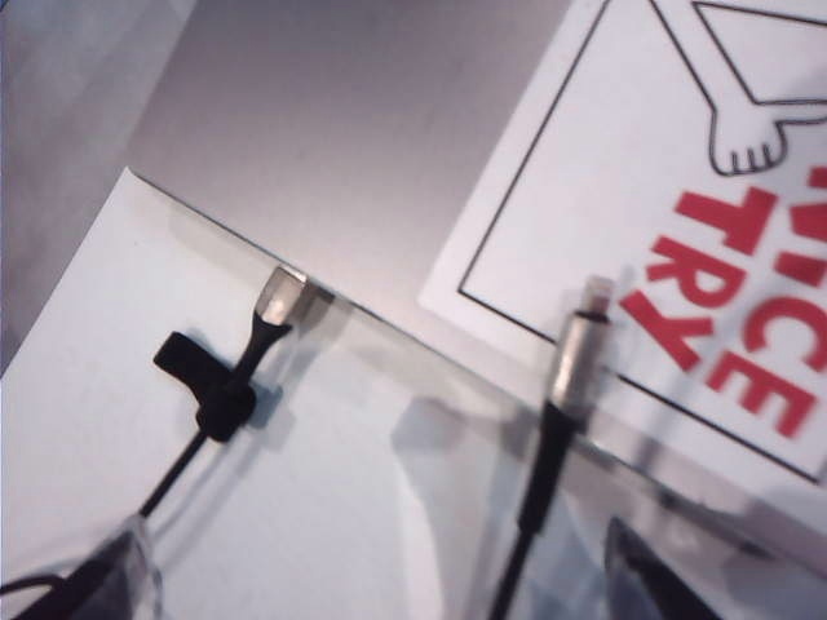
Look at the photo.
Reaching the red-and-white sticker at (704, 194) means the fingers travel 63 mm right, 44 mm up and 46 mm forward.
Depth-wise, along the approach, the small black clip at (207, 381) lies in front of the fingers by 85 mm.
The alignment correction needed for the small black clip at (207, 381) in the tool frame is 59 mm left and 29 mm down.
